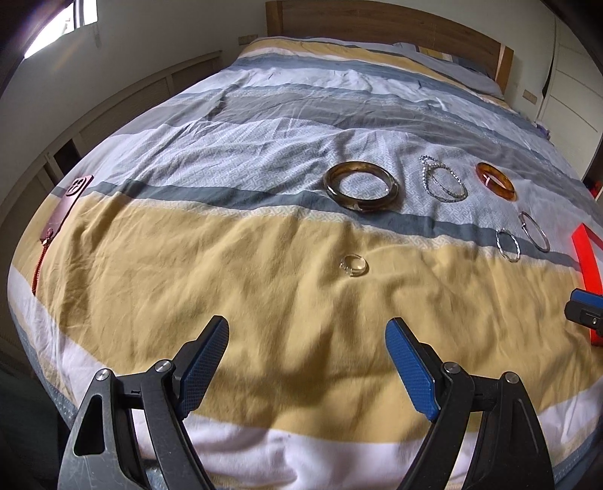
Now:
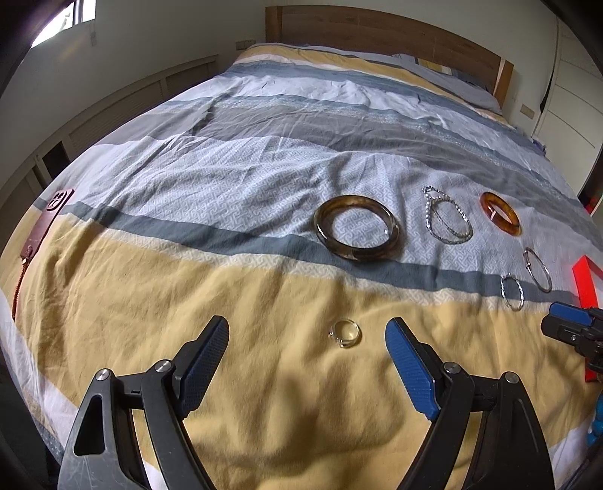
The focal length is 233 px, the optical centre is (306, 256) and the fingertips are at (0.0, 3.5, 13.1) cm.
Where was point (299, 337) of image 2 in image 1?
[314, 268]
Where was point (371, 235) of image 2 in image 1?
[374, 192]
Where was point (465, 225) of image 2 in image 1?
[460, 188]
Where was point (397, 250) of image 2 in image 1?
[396, 204]
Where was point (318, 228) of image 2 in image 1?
[328, 186]
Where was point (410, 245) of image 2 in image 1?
[409, 201]
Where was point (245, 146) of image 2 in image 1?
[259, 127]
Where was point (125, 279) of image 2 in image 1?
[154, 236]
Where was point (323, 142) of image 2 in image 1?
[329, 122]
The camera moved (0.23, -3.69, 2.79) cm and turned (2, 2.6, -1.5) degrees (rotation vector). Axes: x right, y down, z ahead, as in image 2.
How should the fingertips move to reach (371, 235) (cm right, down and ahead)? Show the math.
Same point in image 1: (374, 192)
Lens distortion: too large to triangulate
Estimated depth ≈ 19.8 cm
Right of the camera ≈ 5.7 cm
Down from the camera ≈ -1.9 cm
Offset = (right, down, depth) − fingertips = (5.7, -1.9, 19.8) − (0.0, 3.5, 13.1) = (5.7, -5.4, 6.7) cm
Between the fingers? no
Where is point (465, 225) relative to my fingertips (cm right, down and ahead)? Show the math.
Same point in image 1: (460, 188)
Lens distortion: too large to triangulate
Estimated depth ≈ 21.6 cm
Right of the camera ≈ 17.9 cm
Down from the camera ≈ -3.5 cm
Offset = (right, down, depth) − fingertips = (17.9, -3.5, 21.6) − (0.0, 3.5, 13.1) = (17.9, -7.0, 8.5) cm
Between the fingers? no
